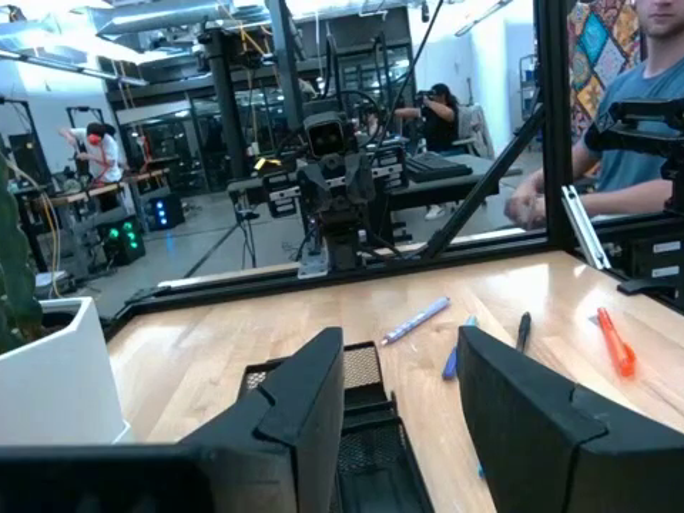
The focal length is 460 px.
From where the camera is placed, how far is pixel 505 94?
4426mm

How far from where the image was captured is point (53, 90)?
461.6 cm

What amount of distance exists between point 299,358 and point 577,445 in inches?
1.93

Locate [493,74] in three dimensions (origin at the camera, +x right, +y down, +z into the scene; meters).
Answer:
(1.475, -1.762, 4.438)

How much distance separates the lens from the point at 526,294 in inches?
23.73

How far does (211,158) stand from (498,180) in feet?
15.099

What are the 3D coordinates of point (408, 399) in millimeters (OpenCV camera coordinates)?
(62, 133, 425)

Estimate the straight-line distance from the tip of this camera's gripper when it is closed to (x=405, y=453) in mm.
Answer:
246

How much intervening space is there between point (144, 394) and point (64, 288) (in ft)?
12.215

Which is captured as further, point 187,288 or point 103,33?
point 103,33

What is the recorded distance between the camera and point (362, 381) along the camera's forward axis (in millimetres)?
438

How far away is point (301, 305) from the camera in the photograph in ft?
2.291

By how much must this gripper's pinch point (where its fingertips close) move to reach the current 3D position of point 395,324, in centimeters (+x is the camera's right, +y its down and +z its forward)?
(5.6, 6.6, 47.6)

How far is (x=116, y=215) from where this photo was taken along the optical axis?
13.798 ft

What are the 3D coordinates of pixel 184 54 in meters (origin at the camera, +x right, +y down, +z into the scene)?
(-1.622, -2.083, 4.802)

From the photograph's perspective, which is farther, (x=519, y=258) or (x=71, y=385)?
(x=519, y=258)

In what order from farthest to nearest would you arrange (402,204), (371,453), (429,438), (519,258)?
(402,204) → (519,258) → (429,438) → (371,453)

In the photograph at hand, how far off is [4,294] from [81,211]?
4503 millimetres

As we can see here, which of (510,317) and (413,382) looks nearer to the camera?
(413,382)

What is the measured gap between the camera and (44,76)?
4.566 m

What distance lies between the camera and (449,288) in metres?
0.664

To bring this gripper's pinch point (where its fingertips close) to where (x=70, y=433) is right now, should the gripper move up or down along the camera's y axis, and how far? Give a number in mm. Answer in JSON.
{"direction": "down", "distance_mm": 114}

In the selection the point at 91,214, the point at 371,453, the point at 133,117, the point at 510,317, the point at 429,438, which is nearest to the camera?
the point at 371,453

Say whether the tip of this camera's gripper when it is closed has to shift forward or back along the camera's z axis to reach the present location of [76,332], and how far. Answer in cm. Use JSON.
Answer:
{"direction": "forward", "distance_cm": 24.1}

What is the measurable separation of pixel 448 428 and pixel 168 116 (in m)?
5.077

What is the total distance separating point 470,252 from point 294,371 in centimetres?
71.3

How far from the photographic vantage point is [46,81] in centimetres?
457.5
